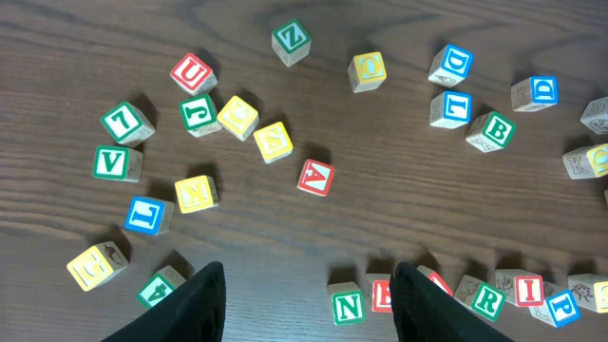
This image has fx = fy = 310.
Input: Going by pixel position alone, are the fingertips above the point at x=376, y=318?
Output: yes
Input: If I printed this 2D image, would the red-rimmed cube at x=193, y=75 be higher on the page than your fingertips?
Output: yes
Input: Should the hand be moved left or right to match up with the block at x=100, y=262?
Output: left
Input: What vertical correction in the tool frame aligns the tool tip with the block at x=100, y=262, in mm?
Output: 122 down
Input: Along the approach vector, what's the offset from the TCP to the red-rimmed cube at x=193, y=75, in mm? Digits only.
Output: 237
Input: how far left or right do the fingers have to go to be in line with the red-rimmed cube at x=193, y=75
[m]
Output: 0.109 to the left
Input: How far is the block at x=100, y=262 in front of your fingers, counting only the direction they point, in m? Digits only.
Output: 0.139
